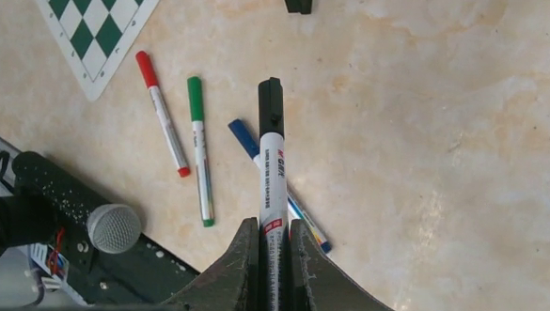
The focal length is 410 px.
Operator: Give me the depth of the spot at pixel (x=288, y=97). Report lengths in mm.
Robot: 340 mm
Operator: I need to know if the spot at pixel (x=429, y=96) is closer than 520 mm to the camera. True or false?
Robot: true
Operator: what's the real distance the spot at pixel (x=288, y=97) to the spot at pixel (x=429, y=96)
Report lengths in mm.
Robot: 115 mm
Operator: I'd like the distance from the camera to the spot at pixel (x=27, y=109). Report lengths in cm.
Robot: 58.0 cm
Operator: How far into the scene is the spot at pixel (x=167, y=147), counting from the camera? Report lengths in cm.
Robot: 42.1 cm
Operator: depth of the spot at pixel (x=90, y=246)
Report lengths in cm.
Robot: 47.5 cm
